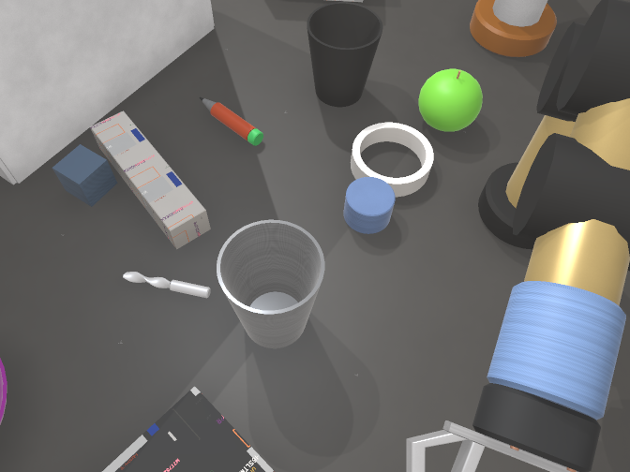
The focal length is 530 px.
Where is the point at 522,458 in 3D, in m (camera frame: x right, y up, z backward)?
(0.124, -0.133, -0.318)

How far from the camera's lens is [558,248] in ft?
1.102

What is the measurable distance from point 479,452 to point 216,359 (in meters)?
0.262

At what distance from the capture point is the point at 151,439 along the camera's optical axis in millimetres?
431

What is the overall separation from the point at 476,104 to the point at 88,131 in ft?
1.529

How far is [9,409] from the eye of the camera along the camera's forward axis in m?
0.462

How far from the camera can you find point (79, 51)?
1.891ft

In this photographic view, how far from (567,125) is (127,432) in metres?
0.460

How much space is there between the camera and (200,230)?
22.00 inches

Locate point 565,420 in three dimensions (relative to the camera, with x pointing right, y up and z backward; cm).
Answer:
(14.3, -10.5, -30.4)

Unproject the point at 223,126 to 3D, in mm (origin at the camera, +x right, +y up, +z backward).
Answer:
(-114, 135, -653)

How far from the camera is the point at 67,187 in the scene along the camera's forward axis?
579 millimetres

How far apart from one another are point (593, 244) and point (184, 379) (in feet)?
1.159

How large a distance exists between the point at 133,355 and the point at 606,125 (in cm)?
42.7

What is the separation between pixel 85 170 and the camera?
1.828 ft

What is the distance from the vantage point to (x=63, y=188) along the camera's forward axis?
59.4cm

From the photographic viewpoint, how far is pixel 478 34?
0.741 metres
